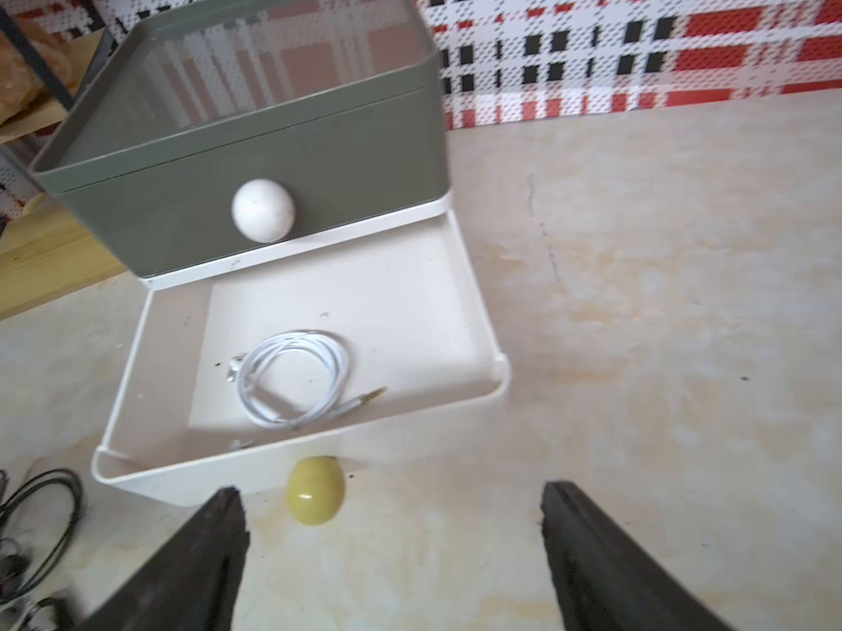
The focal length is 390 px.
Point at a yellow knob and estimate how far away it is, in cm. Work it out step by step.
Pixel: (315, 484)
Edges: (286, 491), (344, 491)
Apparent size = 344 - 286 = 58 px
True size ≈ 2.7 cm
Distance from the camera = focal length × true size / apparent size = 390 × 2.7 / 58 = 18.2 cm
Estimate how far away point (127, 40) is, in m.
0.28
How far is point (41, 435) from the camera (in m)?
0.36
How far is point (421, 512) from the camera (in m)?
0.27
